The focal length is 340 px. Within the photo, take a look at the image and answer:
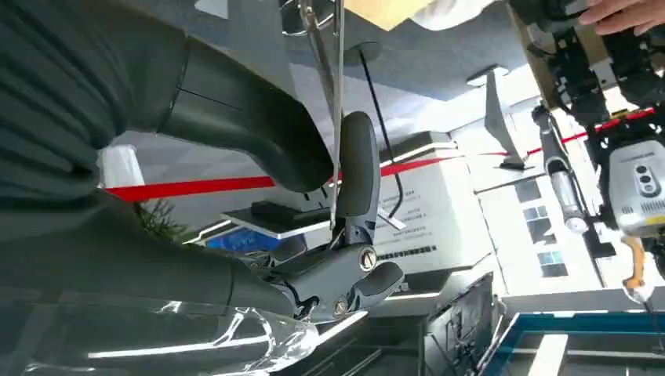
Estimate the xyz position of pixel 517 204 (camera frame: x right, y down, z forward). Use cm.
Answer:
(299.7, 22.5, 549.5)

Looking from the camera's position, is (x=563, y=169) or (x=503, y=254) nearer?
(x=563, y=169)

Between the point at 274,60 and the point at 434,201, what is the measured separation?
14.748 ft

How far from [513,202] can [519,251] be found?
798 mm

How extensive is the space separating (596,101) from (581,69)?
169mm

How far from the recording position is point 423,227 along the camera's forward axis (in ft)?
18.02

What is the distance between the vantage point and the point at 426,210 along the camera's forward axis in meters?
5.45

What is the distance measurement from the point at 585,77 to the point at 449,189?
3836 mm

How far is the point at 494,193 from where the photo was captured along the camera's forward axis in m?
5.68

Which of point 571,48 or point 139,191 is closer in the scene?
point 139,191

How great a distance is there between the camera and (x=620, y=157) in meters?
1.41

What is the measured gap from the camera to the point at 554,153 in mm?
1619

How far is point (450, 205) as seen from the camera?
520.2 cm

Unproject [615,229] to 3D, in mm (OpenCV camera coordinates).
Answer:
(1219, 168, 1451)

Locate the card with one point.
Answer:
(337, 117)

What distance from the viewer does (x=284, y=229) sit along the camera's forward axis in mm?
1073

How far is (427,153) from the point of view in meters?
5.34

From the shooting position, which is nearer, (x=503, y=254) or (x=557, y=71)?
(x=557, y=71)
